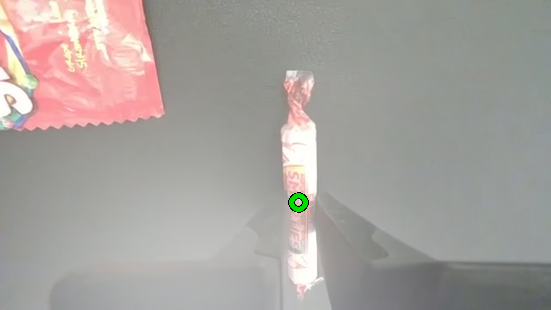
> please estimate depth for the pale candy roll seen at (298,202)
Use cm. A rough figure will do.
10
